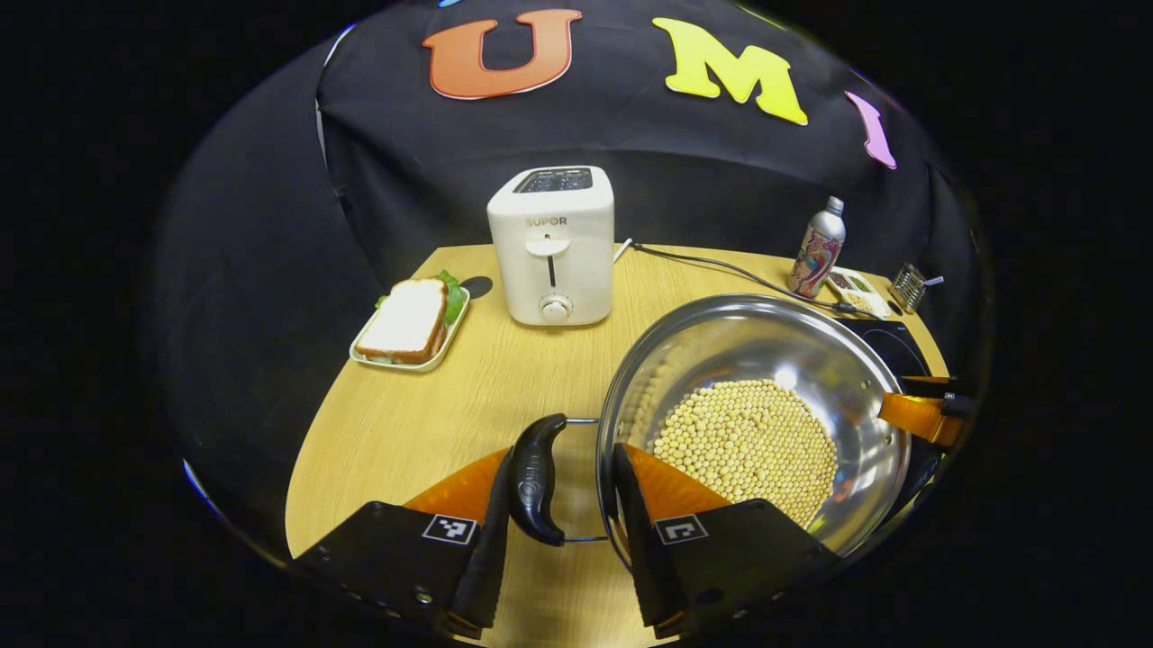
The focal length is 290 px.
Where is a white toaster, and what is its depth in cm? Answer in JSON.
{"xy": [550, 208], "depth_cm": 21.8}
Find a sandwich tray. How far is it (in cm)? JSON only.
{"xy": [430, 365], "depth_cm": 26.8}
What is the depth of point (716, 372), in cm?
22.6
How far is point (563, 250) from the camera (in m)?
0.240
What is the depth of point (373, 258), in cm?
51.0
